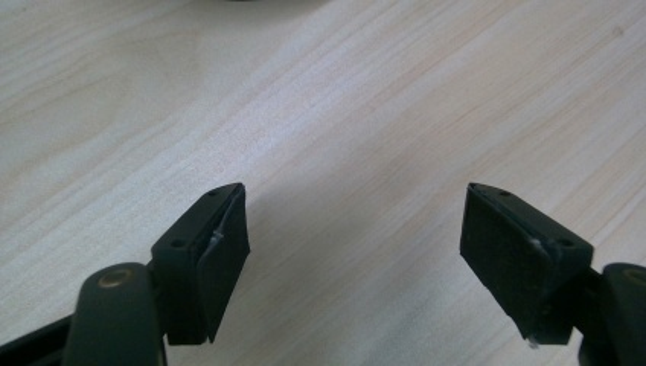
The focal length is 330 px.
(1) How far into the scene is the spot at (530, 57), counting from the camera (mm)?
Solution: 152 mm.
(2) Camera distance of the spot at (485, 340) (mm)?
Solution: 136 mm.
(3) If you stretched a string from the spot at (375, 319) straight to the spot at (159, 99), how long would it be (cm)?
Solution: 11.7 cm.
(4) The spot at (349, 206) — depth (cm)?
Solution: 13.1 cm.
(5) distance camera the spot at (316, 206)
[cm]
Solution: 12.8 cm.
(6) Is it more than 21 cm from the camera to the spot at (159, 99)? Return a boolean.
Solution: False
